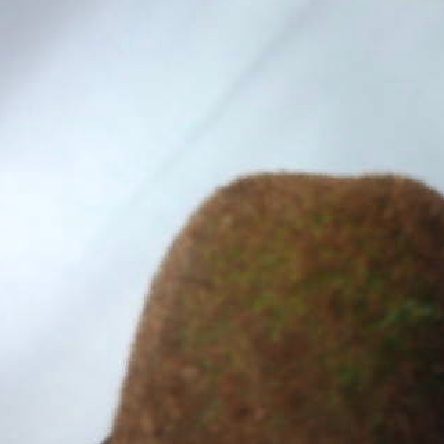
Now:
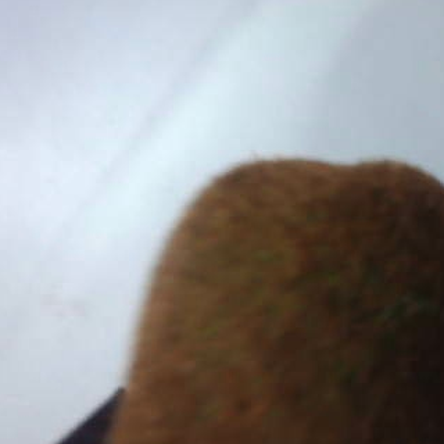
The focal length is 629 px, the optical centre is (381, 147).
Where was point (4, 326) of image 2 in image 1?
[105, 334]
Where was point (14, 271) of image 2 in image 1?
[117, 287]
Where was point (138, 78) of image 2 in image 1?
[233, 133]
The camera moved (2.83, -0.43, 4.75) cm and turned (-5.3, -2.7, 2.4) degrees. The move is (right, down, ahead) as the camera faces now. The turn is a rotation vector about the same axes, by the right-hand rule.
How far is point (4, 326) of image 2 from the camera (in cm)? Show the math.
Same point in image 1: (105, 334)
Lens distortion: small
Without the rotation = (105, 334) rotated by (5.3, 2.7, -2.4) degrees = (152, 280)
Parallax in x = 152 - 4 = 148 px
Pixels from centre = 152 - 381 = -229 px
Depth = (focal length * move right - pixels from centre * move ahead) / parallax = (629 * 2.83 - (-229) * 4.75) / 148 = (1780.07 - (-1087.75)) / 148 = 2867.82 / 148 = 19.4 cm
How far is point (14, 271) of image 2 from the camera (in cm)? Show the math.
Same point in image 1: (117, 287)
Lens distortion: small
Without the rotation = (117, 287) rotated by (5.3, 2.7, -2.4) degrees = (160, 235)
Parallax in x = 160 - 14 = 146 px
Pixels from centre = 160 - 381 = -221 px
Depth = (focal length * move right - pixels from centre * move ahead) / parallax = (629 * 2.83 - (-221) * 4.75) / 146 = (1780.07 - (-1049.75)) / 146 = 2829.82 / 146 = 19.4 cm
